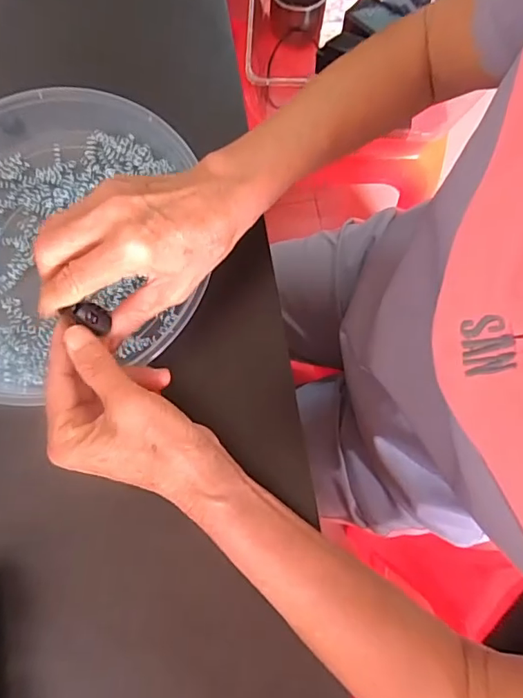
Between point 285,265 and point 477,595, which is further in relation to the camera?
point 477,595

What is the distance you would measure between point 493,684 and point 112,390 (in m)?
0.244

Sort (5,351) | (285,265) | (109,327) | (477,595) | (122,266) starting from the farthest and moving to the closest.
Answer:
(477,595)
(285,265)
(5,351)
(109,327)
(122,266)

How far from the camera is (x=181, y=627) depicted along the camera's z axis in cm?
34.4

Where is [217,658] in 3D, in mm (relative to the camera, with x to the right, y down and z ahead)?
(-30, 199, 342)

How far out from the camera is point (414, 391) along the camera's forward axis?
368 mm

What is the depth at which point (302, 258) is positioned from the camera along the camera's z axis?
0.559m

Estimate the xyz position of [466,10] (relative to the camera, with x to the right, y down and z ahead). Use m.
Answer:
(0.132, -0.220, 0.322)

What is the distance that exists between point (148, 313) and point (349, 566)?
0.623 feet

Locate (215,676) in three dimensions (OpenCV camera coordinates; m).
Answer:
(-0.031, 0.210, 0.340)

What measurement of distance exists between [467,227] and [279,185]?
112 millimetres

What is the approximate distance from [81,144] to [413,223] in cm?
30.0

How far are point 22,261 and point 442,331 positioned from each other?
29.9 cm

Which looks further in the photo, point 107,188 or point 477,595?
point 477,595

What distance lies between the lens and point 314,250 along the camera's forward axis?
1.855ft

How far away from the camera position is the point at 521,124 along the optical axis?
23.1cm

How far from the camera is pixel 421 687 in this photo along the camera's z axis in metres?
0.278

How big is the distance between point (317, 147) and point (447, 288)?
0.127 meters

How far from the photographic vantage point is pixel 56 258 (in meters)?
0.265

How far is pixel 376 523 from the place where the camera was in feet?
1.731

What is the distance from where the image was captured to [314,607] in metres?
0.287

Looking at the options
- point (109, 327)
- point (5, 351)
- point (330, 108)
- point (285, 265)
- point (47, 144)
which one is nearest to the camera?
point (109, 327)
